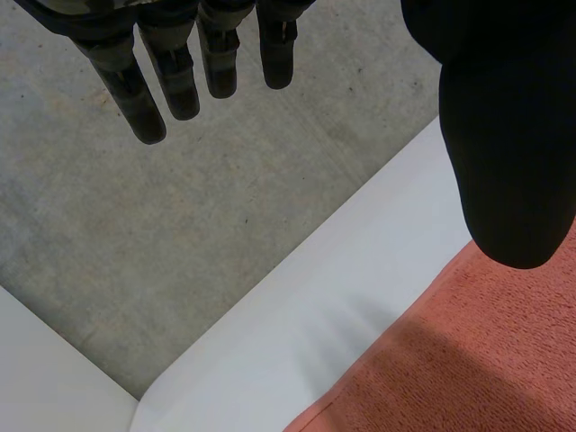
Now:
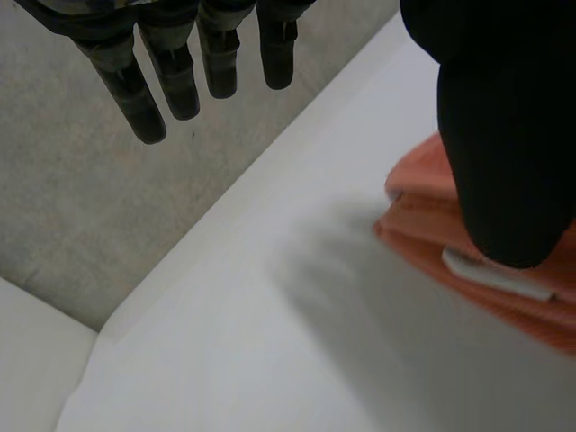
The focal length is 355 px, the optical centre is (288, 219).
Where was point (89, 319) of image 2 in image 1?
[131, 386]
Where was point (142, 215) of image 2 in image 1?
[194, 288]
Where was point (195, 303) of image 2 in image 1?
[249, 381]
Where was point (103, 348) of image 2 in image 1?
[147, 418]
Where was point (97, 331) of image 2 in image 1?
[138, 399]
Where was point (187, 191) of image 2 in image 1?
[237, 268]
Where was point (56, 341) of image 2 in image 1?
[102, 406]
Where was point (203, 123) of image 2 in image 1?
[257, 211]
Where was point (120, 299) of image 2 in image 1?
[162, 367]
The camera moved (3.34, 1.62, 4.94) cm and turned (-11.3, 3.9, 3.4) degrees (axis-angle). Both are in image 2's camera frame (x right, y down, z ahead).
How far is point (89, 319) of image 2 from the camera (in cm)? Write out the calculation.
Match in image 1: (131, 386)
Lens distortion: small
With the camera's turn undone = (131, 386) rotated by (11.3, -3.9, -3.4) degrees = (122, 320)
Parallax in x = 122 − 89 = 33 px
Pixels from centre = 122 − 288 = -166 px
Depth = (focal length × move right − pixels from centre × move ahead) / parallax = (355 × 3.34 − (-166) × 4.94) / 33 = (1185.7 − (-820.04)) / 33 = 2005.74 / 33 = 60.8 cm
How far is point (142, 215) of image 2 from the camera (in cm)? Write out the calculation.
Match in image 1: (194, 288)
Lens distortion: small
With the camera's turn undone = (194, 288) rotated by (11.3, -3.9, -3.4) degrees = (172, 224)
Parallax in x = 172 − 142 = 30 px
Pixels from centre = 172 − 288 = -116 px
Depth = (focal length × move right − pixels from centre × move ahead) / parallax = (355 × 3.34 − (-116) × 4.94) / 30 = (1185.7 − (-573.04)) / 30 = 1758.74 / 30 = 58.6 cm
